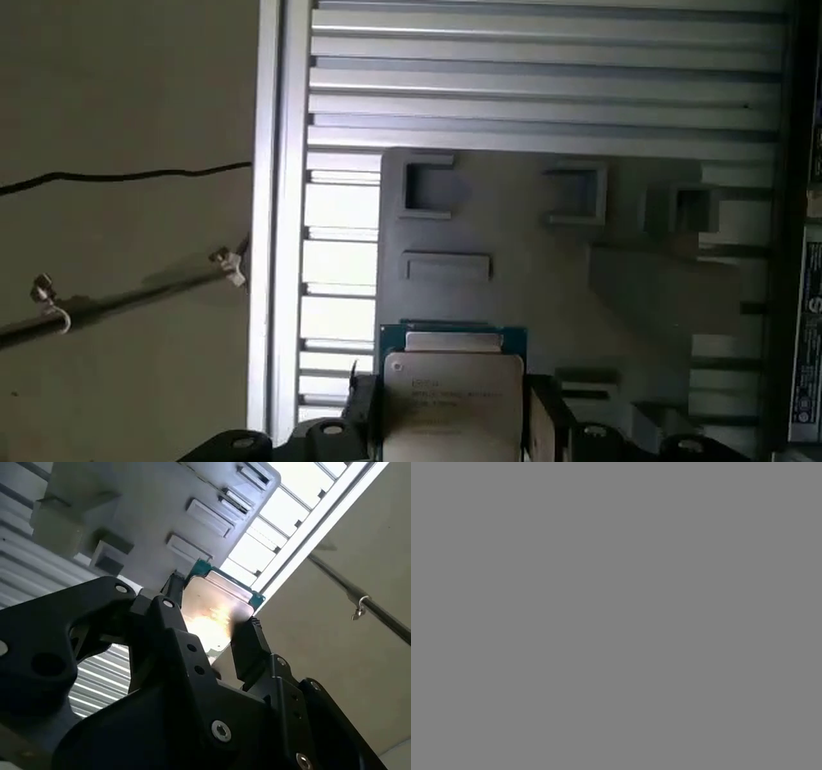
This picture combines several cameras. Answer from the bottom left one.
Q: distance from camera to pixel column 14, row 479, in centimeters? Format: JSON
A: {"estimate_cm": 28.1}
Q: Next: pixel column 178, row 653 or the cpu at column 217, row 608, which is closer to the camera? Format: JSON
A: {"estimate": "pixel column 178, row 653"}
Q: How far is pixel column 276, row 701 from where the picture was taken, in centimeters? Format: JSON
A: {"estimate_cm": 8.7}
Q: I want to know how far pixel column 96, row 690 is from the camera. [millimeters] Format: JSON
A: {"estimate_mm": 461}
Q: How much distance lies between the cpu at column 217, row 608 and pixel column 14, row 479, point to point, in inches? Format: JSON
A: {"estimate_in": 11.8}
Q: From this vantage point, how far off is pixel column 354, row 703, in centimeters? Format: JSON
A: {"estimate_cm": 179.2}
